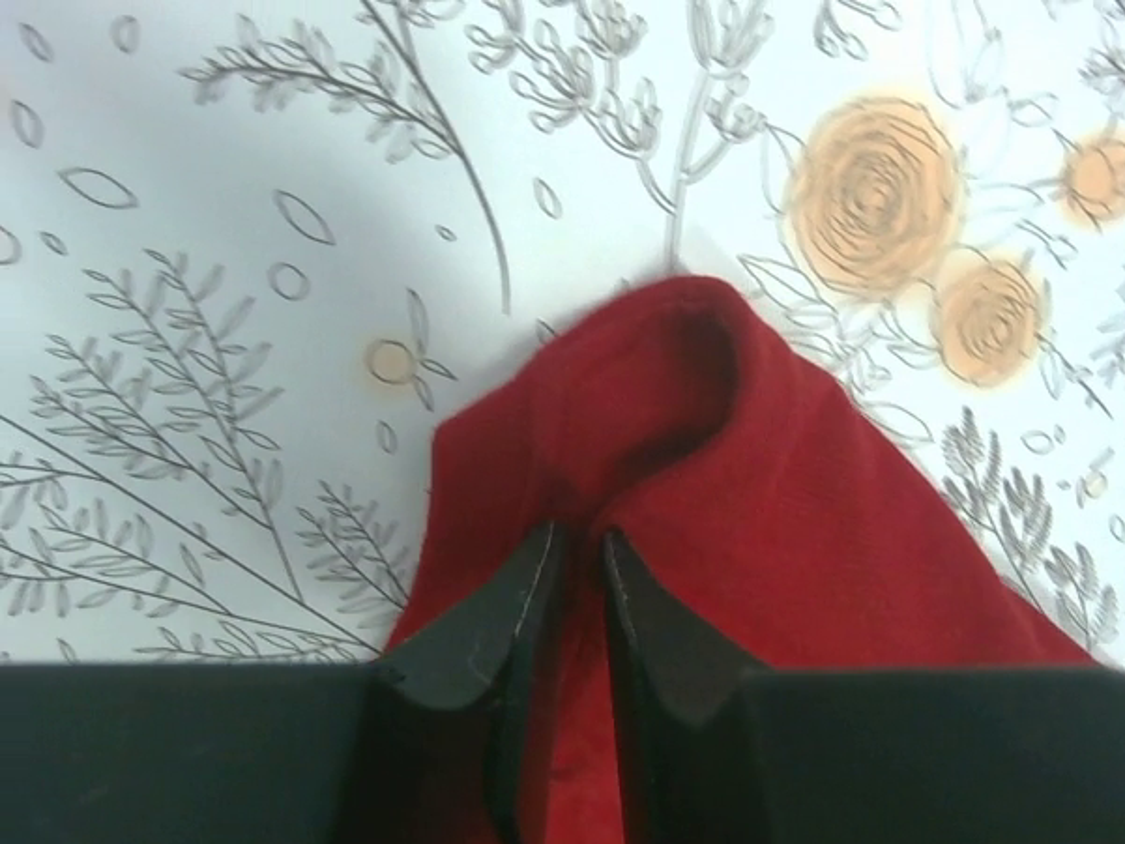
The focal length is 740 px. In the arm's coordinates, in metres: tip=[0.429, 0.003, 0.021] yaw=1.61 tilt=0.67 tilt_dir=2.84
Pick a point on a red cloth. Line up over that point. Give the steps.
Red cloth: pixel (667, 422)
Going straight down, the gripper lands at: (577, 544)
Offset right in the image ~ 0.019 m
Offset up in the image ~ 0.024 m
Image right, in the arm's axes = (cos(yaw), sin(yaw)) = (cos(1.61), sin(1.61)) = (-0.039, 0.999)
Image up, in the arm's axes = (-sin(yaw), cos(yaw)) = (-0.999, -0.039)
Move = offset right * image right + offset up * image up = 0.019 * (-0.039, 0.999) + 0.024 * (-0.999, -0.039) = (-0.025, 0.018) m
Target = tip + move = (0.429, 0.003) + (-0.025, 0.018) = (0.404, 0.021) m
Distance to move = sqrt((-0.025)**2 + 0.018**2) = 0.031 m
Already lined up (within 0.02 m)? 0.031 >= 0.02, so no
